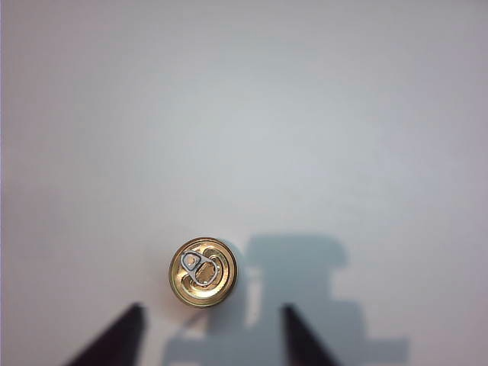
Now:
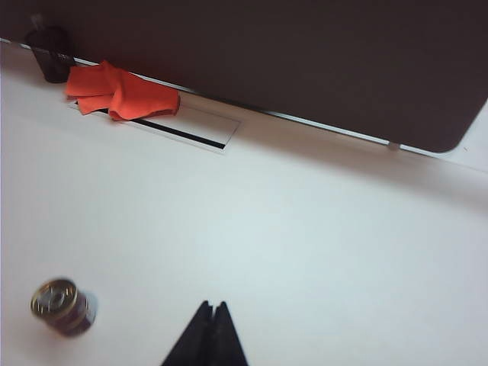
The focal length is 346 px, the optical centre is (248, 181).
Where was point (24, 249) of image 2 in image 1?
out of view
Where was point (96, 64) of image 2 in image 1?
out of view
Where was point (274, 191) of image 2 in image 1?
out of view
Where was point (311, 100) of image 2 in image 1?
out of view
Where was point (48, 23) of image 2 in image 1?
out of view
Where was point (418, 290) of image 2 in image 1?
[440, 107]
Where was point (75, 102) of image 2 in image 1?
out of view
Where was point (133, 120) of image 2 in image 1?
out of view
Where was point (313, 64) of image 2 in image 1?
out of view
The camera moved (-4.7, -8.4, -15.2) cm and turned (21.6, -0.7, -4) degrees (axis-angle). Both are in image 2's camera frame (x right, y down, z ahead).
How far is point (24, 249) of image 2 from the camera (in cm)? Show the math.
Same point in image 1: out of view, so can't triangulate
Estimated depth ≈ 54.9 cm
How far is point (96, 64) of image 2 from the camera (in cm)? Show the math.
Same point in image 1: out of view, so can't triangulate
Estimated depth ≈ 85.4 cm
